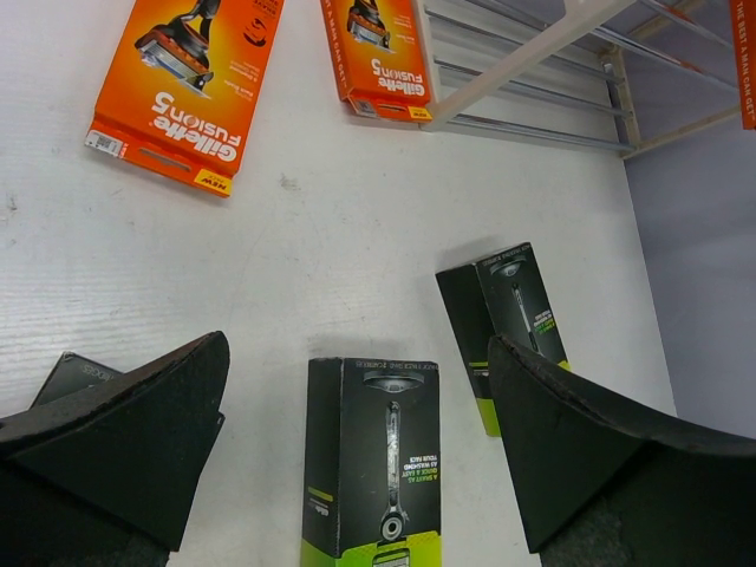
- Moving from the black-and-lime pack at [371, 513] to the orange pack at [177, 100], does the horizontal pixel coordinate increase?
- No
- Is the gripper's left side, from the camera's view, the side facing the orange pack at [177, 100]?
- Yes
